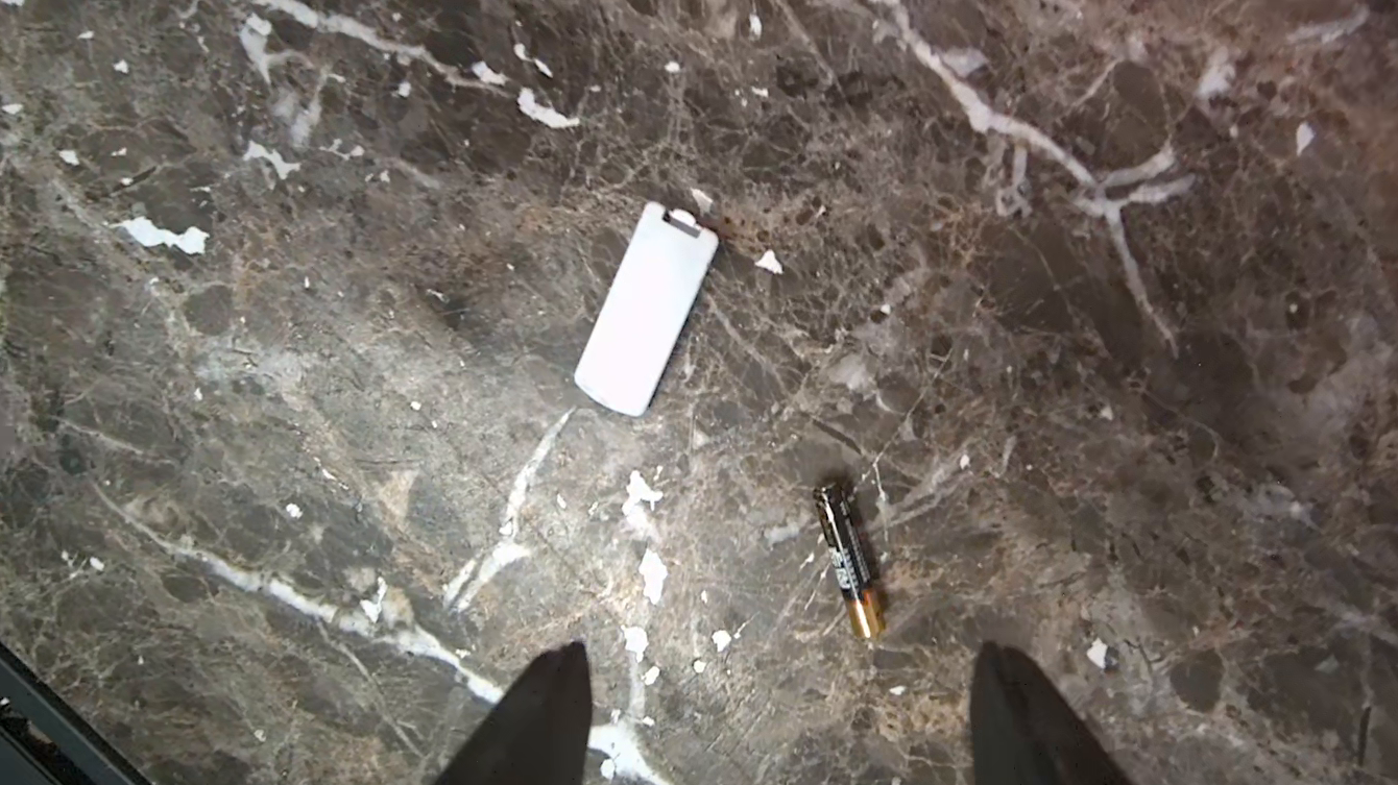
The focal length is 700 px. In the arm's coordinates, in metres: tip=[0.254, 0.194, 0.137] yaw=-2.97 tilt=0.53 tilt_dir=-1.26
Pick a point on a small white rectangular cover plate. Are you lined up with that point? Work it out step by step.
Small white rectangular cover plate: at (668, 255)
Going straight down, the gripper lands at: (799, 484)
Error right in the picture ≈ -0.039 m
Error up in the picture ≈ 0.067 m
Picture right, in the arm's axes = (cos(yaw), sin(yaw)) = (cos(-2.97), sin(-2.97)) = (-0.985, -0.171)
Picture up, in the arm's axes = (-sin(yaw), cos(yaw)) = (0.171, -0.985)
Move = error right * picture right + error up * picture up = -0.039 * (-0.985, -0.171) + 0.067 * (0.171, -0.985) = (0.050, -0.059) m
Goal = tip + move = (0.254, 0.194) + (0.050, -0.059) = (0.304, 0.135) m
Length of the move = sqrt(0.050^2 + (-0.059)^2) = 0.077 m
Lined up (within 0.02 m)? 0.077 >= 0.02, so no
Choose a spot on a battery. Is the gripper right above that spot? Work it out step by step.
Battery: at (856, 572)
Going straight down, the gripper lands at: (799, 484)
Error right in the picture ≈ 0.017 m
Error up in the picture ≈ -0.022 m
Picture right, in the arm's axes = (cos(yaw), sin(yaw)) = (cos(-2.97), sin(-2.97)) = (-0.985, -0.171)
Picture up, in the arm's axes = (-sin(yaw), cos(yaw)) = (0.171, -0.985)
Move = error right * picture right + error up * picture up = 0.017 * (-0.985, -0.171) + (-0.022) * (0.171, -0.985) = (-0.021, 0.019) m
Goal = tip + move = (0.254, 0.194) + (-0.021, 0.019) = (0.233, 0.213) m
Length of the move = sqrt((-0.021)^2 + 0.019^2) = 0.028 m
Lined up (within 0.02 m)? 0.028 >= 0.02, so no
